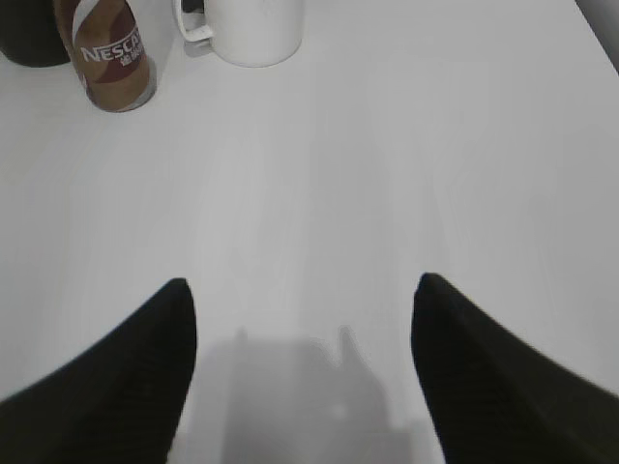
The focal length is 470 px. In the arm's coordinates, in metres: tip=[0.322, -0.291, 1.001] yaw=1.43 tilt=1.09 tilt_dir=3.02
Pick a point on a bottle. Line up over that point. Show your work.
Bottle: pixel (100, 33)
Going straight down, the gripper lands at: (312, 453)
Offset right in the picture ≈ -0.140 m
Offset up in the picture ≈ 0.250 m
Picture right, in the arm's axes = (cos(yaw), sin(yaw)) = (cos(1.43), sin(1.43)) = (0.140, 0.990)
Picture up, in the arm's axes = (-sin(yaw), cos(yaw)) = (-0.990, 0.140)
Move = offset right * picture right + offset up * picture up = -0.140 * (0.140, 0.990) + 0.250 * (-0.990, 0.140) = (-0.267, -0.104) m
Target = tip + move = (0.322, -0.291) + (-0.267, -0.104) = (0.055, -0.395) m
Length of the move = sqrt((-0.267)^2 + (-0.104)^2) = 0.287 m
Already lined up (within 0.02 m)? 0.287 >= 0.02, so no
